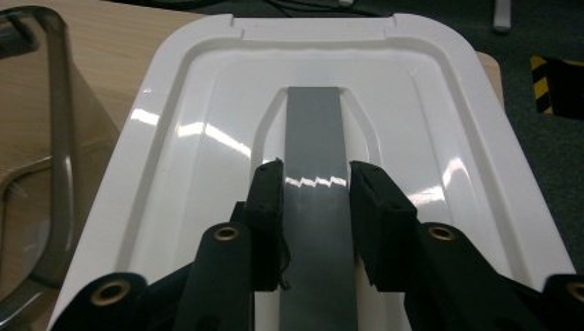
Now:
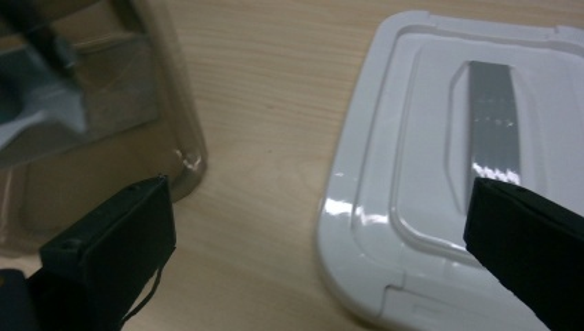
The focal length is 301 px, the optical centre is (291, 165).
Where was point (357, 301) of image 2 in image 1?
out of view
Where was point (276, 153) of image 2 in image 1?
hidden
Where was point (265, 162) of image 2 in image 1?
hidden
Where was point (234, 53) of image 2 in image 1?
hidden
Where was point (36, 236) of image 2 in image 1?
out of view
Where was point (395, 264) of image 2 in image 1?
out of view
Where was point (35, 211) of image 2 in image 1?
out of view
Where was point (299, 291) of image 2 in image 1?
out of view
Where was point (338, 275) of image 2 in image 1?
out of view
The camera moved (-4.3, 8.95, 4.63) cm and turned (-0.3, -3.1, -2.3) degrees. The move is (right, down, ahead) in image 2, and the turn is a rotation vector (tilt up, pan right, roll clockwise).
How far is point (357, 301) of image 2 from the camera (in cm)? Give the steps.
Same point in image 1: out of view, so can't triangulate
Depth ≈ 14.4 cm
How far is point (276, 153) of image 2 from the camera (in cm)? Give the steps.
Same point in image 1: hidden, so can't triangulate
Depth ≈ 19.4 cm
